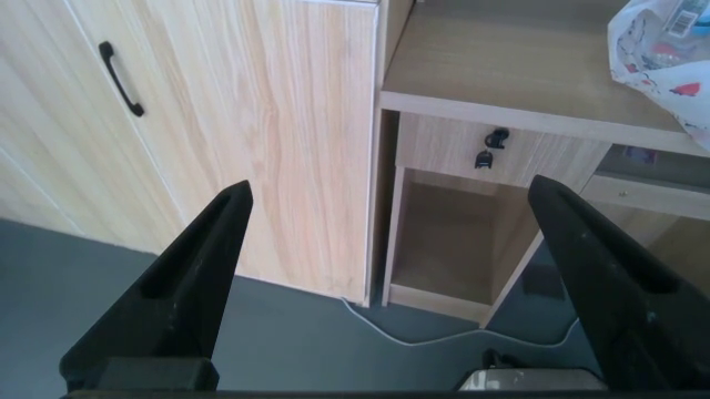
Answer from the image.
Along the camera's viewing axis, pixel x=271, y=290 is 104 centimeters out.
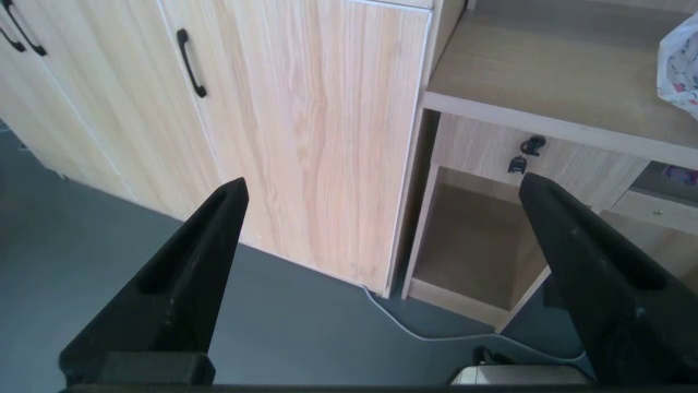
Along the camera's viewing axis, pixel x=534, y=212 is 12 centimeters out.
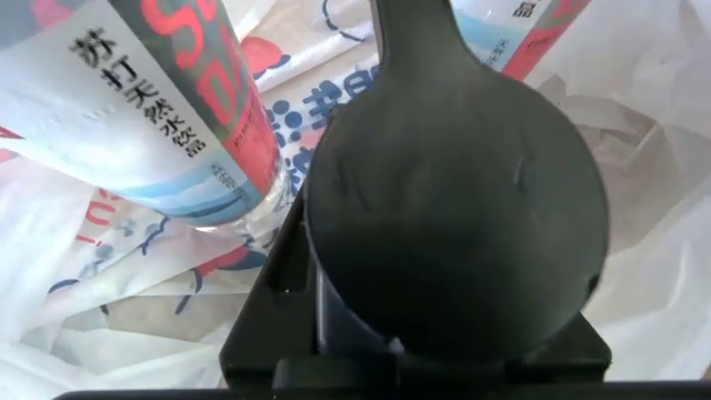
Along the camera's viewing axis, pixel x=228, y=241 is 19 centimeters out.
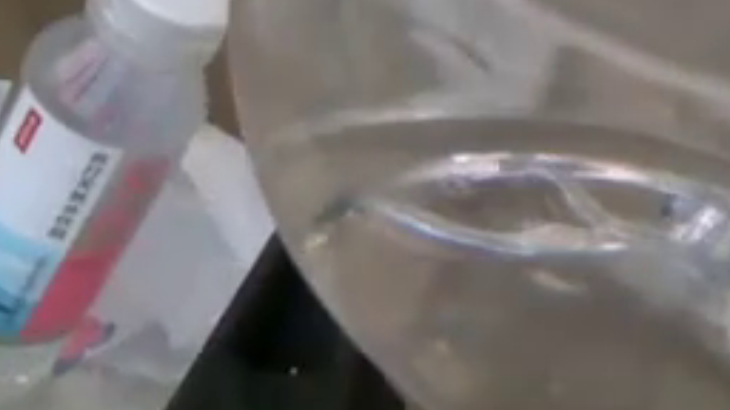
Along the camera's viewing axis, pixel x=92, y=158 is 32 centimeters out.
